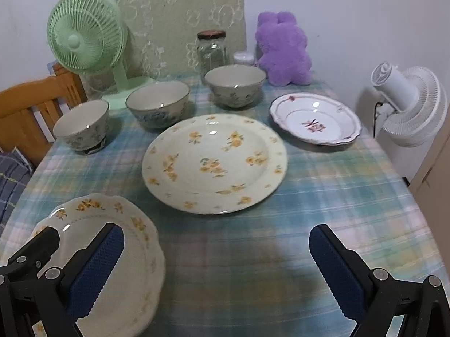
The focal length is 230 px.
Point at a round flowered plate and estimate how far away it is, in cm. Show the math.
Pixel: (214, 163)
Edge pixels: (142, 171), (287, 157)
Apparent size = √((287 − 142)² + (171 − 157)²) = 146 px
Real size ≈ 20.2 cm
Distance = focal length × real size / apparent size = 230 × 20.2 / 146 = 31.8 cm
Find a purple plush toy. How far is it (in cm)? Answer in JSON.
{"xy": [285, 51], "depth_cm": 49.1}
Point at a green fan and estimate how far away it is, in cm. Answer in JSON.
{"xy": [86, 32], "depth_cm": 34.6}
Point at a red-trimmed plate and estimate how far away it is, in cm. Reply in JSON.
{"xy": [316, 123], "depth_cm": 39.8}
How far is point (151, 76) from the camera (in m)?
0.65
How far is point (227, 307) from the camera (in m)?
0.19
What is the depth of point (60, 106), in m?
0.68
